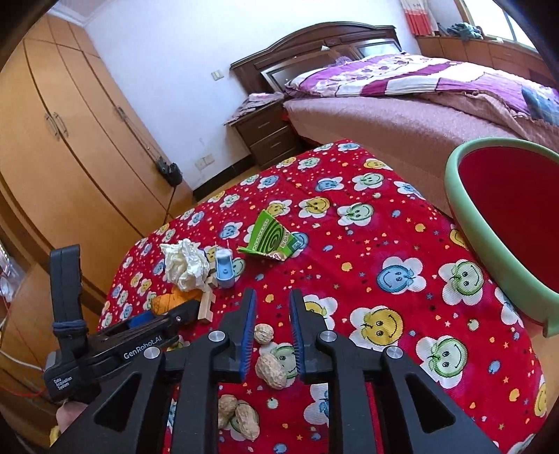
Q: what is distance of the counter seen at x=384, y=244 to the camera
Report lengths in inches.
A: 6.5 in
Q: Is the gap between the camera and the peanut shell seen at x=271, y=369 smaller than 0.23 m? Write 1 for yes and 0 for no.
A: 1
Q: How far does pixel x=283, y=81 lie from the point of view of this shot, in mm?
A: 1487 mm
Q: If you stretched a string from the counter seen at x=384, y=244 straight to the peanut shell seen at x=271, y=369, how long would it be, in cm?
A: 13.2 cm
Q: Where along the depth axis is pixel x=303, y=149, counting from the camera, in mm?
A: 1667 mm
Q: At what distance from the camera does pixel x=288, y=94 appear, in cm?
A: 146.5 cm
